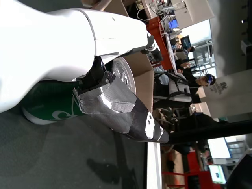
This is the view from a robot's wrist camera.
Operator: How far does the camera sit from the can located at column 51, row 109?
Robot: 179 millimeters
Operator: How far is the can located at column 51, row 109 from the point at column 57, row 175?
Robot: 101 millimeters
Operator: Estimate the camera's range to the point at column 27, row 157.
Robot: 184 millimeters
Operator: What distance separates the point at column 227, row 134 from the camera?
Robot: 581 millimeters
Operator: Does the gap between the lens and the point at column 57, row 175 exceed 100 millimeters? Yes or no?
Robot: yes
